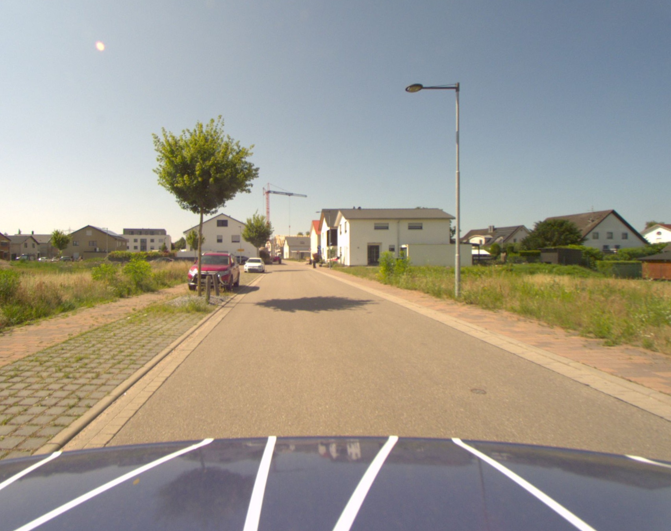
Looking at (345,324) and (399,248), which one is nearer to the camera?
(345,324)

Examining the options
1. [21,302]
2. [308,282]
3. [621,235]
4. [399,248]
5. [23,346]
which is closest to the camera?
[23,346]

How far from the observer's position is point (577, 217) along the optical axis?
7954cm

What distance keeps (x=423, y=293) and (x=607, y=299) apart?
5046 mm

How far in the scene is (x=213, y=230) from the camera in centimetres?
6169

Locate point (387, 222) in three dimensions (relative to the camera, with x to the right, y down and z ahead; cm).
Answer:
(564, -506, 4403)

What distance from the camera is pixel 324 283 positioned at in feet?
68.3

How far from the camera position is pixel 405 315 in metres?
9.86

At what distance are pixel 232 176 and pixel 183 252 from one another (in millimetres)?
52449

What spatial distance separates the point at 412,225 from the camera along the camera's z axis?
146 feet

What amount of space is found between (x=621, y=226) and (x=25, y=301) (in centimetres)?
8989

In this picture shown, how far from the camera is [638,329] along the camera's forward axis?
6728mm

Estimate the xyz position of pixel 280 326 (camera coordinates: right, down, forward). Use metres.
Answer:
(-1.33, 1.41, 8.24)

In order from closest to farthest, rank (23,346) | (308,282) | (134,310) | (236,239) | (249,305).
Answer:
(23,346) < (134,310) < (249,305) < (308,282) < (236,239)

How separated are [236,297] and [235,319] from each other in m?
4.85

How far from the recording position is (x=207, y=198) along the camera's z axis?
1027 cm

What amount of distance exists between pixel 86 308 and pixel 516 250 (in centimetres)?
6099

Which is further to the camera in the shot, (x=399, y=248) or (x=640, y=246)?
(x=640, y=246)

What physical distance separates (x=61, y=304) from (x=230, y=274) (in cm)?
675

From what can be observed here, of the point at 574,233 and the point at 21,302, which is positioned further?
the point at 574,233

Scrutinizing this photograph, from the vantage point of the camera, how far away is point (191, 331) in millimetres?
7342

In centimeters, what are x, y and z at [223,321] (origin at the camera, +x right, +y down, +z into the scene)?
(-292, 143, 884)

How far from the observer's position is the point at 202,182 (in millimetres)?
10161
